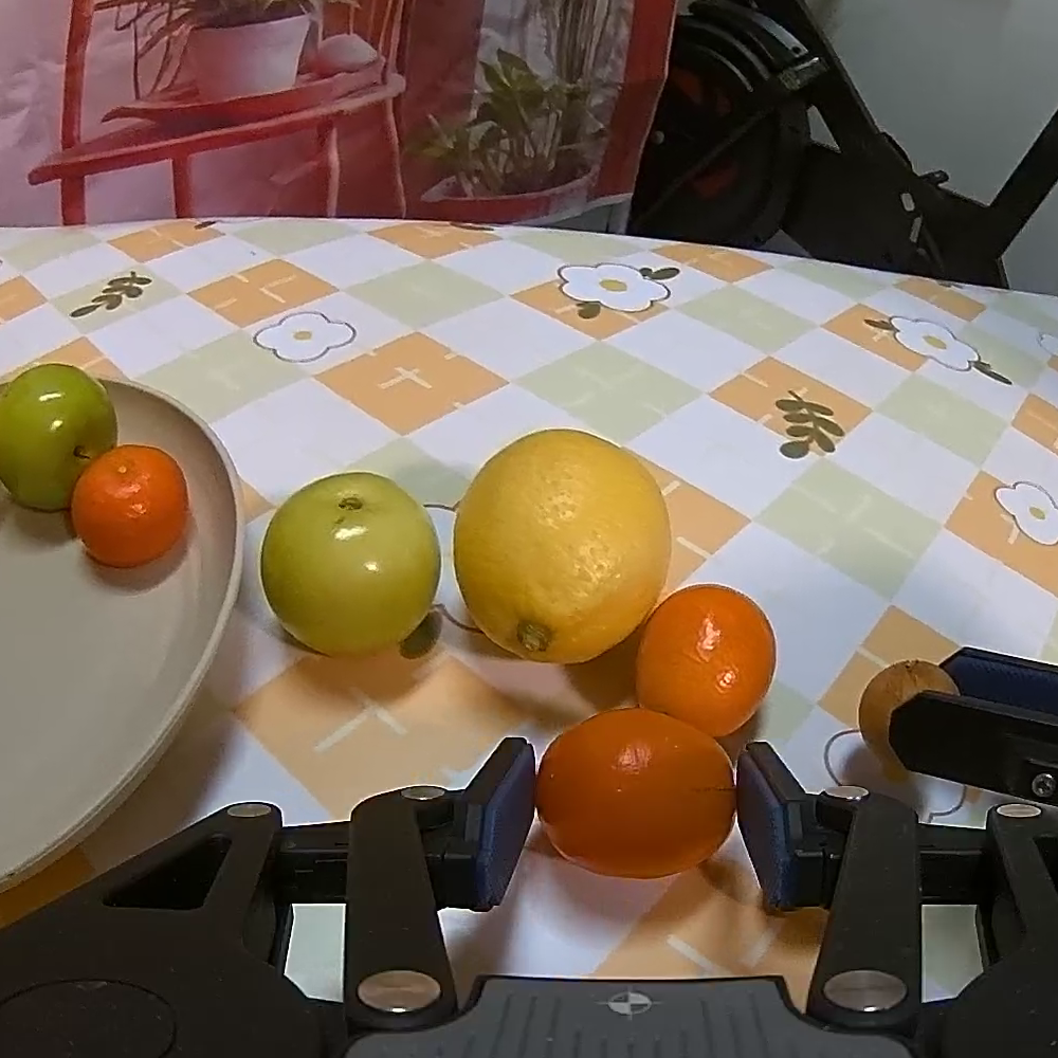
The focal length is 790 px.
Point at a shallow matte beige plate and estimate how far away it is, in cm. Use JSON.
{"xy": [51, 670], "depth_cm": 17.2}
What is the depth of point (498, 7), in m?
0.818
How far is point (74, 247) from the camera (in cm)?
34.5
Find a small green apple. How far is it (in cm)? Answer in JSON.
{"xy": [350, 555], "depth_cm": 18.1}
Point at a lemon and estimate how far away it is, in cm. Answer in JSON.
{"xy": [562, 527], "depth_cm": 18.5}
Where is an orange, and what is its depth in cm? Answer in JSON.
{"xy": [633, 789], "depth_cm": 14.8}
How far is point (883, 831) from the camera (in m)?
0.097
